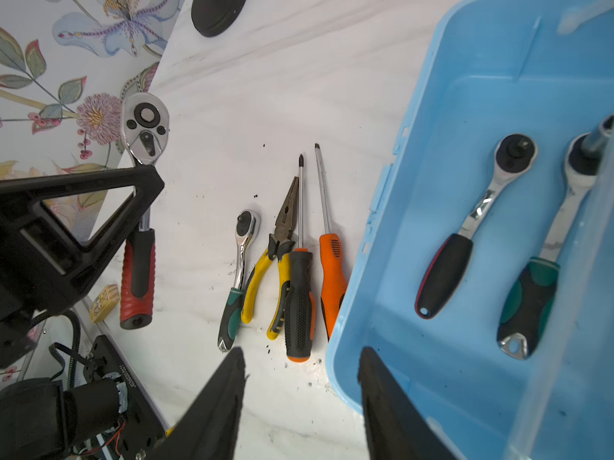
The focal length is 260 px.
- Swiping the green ratchet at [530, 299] away from the gripper: left or right, from the camera's view? Return JSON.
- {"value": "right"}
- From the wrist camera's view, if the gripper slides right, is it moving away from or toward the green ratchet? Return JSON.
- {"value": "toward"}
